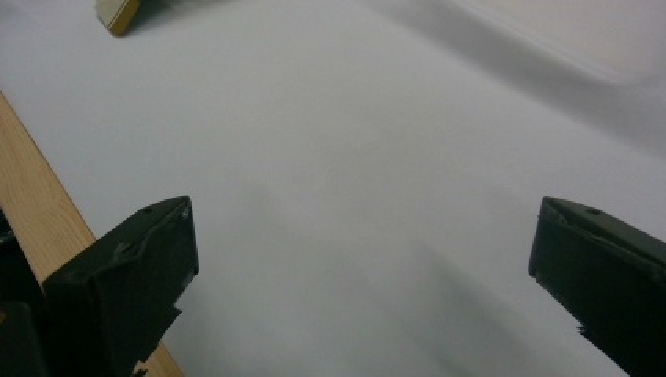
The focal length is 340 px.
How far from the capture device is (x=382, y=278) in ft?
0.427

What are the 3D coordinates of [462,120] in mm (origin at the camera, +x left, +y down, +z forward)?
(-63, -33, 165)

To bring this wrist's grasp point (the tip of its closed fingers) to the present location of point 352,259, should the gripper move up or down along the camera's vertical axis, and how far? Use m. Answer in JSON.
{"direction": "down", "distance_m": 0.022}

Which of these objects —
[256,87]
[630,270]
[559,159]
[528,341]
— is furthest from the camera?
[256,87]

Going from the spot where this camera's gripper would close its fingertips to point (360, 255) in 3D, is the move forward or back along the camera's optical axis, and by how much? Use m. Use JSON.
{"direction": "forward", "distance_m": 0.023}

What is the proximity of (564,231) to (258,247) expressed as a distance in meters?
0.105

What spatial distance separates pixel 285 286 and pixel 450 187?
0.080 m

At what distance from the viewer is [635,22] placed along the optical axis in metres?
0.179

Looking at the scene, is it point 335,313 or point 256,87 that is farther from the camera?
point 256,87

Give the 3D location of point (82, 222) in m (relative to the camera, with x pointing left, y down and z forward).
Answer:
(0.111, 0.015, 0.150)

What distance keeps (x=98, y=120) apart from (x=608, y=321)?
8.73 inches

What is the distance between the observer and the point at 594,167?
0.147 m

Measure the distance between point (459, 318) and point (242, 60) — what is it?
17.2 centimetres

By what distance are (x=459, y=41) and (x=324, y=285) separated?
15.6 centimetres

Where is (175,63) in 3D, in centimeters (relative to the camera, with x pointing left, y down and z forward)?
(9.2, -7.3, 20.0)

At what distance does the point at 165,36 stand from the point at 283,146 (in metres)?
0.121

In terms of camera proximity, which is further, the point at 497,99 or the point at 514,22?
the point at 514,22

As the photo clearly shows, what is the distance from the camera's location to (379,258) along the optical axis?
0.134 meters

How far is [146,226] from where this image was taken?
0.071 metres

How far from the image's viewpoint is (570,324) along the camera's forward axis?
0.385ft

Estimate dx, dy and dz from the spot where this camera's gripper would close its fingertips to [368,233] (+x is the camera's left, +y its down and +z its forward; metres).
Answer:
(-0.006, 0.012, 0.027)

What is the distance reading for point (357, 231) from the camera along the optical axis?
0.140m

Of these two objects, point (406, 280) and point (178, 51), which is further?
point (178, 51)

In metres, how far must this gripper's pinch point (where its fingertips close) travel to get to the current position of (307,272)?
0.038

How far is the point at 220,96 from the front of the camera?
0.602 feet

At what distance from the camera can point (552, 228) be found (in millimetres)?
80

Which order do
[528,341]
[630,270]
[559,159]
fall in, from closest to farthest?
[630,270]
[528,341]
[559,159]
